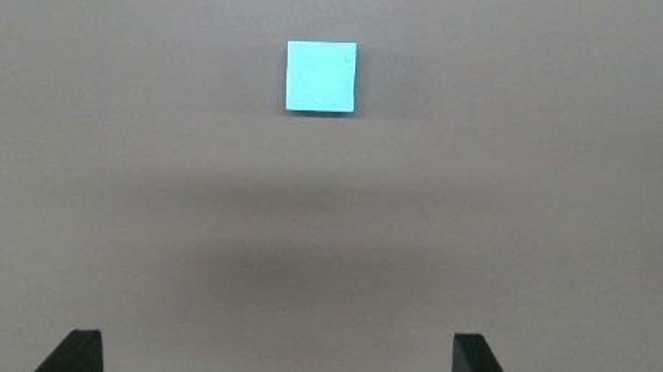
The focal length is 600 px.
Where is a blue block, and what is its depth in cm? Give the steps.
Location: (320, 74)
Endpoints: (321, 42), (321, 110)
Span in pixels = 110 - 42 = 68 px
Actual span ~ 6.0 cm
Distance from the camera = focal length * actual span / span in pixels = 600 * 6.0 / 68 = 52.9 cm
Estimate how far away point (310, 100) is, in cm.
52.2
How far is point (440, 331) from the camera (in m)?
0.589
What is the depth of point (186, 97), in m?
0.565
